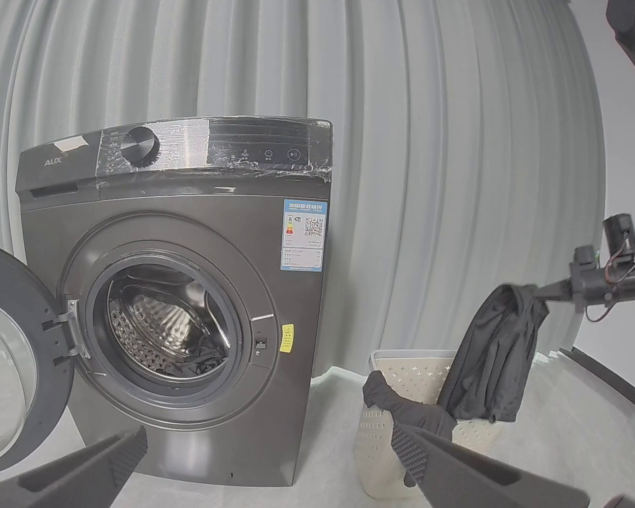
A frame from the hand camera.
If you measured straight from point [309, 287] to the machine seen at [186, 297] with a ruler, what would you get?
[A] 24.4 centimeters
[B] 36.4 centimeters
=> A
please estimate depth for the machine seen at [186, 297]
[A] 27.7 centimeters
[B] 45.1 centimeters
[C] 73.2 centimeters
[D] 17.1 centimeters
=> B
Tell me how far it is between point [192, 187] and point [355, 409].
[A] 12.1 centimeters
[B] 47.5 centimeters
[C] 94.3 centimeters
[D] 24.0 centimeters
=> C
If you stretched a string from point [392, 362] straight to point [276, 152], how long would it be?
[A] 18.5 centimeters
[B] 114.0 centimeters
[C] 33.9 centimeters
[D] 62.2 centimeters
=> D
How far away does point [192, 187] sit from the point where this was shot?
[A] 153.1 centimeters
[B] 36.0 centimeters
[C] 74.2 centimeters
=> B
